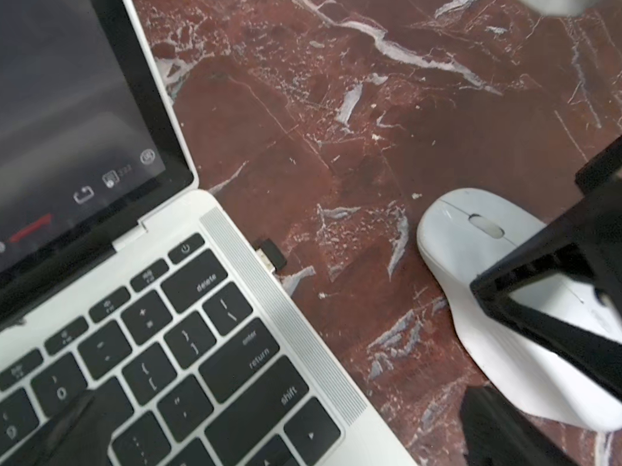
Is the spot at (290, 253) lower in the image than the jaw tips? no
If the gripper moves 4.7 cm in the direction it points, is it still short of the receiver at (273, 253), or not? yes
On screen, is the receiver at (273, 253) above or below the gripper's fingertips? above
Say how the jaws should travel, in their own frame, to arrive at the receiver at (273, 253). 0.5 cm left / 2.6 cm down / 9.1 cm forward
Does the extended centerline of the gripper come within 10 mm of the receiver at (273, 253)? no
